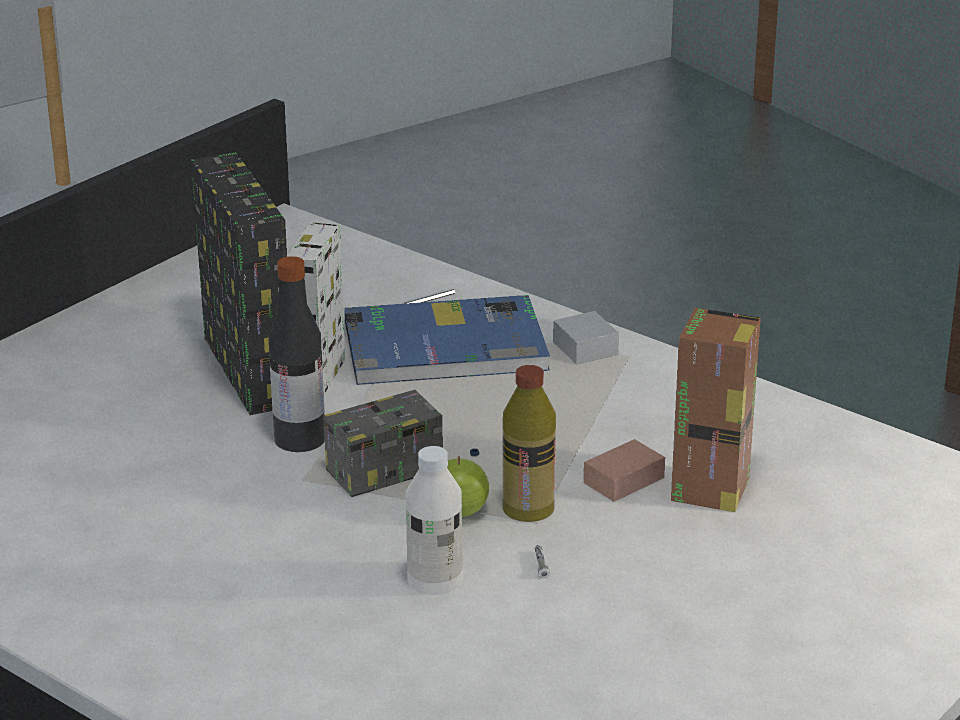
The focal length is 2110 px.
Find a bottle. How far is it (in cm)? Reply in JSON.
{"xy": [296, 364], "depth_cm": 238.7}
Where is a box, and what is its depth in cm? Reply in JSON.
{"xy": [238, 272], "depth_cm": 243.0}
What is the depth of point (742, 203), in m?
5.104
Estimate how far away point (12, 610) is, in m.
2.178
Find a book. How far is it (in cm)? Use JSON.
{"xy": [444, 339], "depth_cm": 263.2}
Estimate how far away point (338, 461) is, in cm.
236.6
